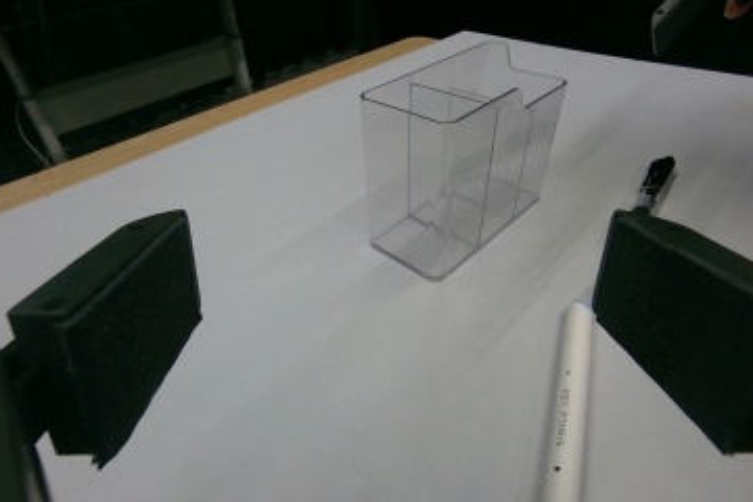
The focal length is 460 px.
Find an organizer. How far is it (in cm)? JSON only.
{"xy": [463, 157], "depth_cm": 23.1}
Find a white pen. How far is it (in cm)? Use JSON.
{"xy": [565, 417], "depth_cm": 19.2}
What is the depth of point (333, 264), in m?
0.29
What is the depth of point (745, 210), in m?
0.31
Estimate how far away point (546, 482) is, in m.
0.17
